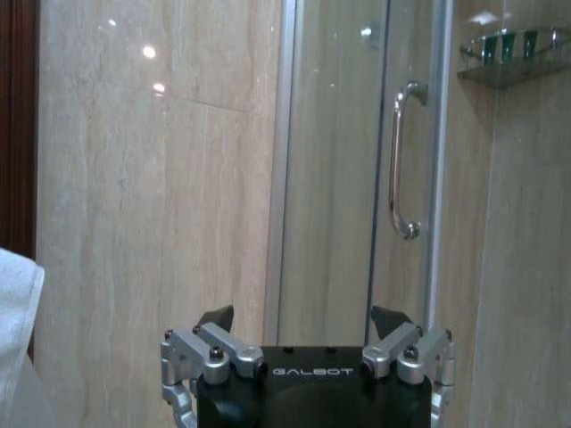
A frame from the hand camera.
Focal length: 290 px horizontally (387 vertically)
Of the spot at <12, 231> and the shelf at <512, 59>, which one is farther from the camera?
shelf at <512, 59>
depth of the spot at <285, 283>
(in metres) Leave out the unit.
0.748
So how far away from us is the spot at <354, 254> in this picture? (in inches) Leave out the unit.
19.6
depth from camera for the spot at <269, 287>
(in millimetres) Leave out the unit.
779
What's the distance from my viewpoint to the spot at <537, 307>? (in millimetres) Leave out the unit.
952
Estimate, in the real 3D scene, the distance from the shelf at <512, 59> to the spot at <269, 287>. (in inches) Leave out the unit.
37.5
